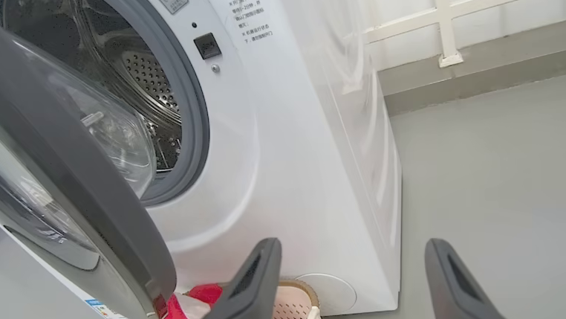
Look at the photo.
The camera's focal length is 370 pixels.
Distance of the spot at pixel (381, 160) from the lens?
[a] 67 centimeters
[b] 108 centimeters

a

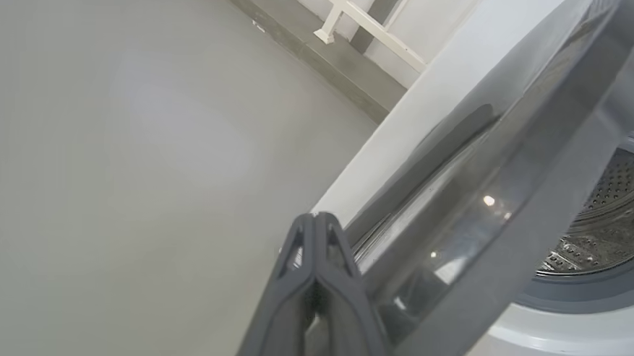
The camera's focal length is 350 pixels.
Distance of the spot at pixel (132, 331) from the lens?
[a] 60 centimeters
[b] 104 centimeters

a

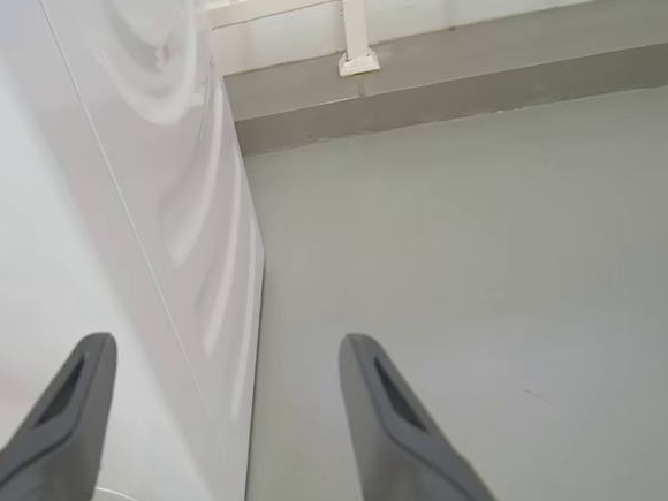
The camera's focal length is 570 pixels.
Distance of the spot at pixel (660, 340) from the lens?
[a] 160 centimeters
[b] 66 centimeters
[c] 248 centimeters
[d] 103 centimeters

b

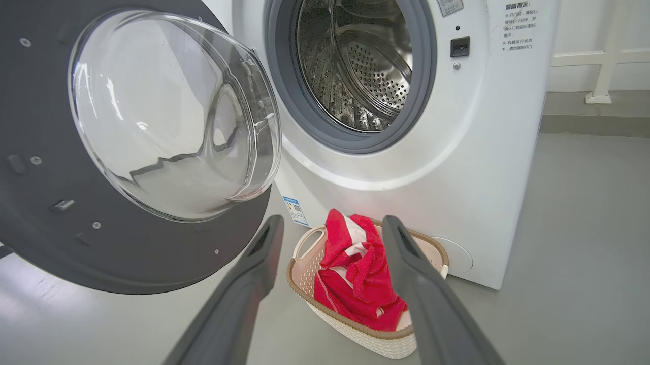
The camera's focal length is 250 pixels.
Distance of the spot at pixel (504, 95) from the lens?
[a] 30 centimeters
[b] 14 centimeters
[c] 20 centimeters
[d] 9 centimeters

a

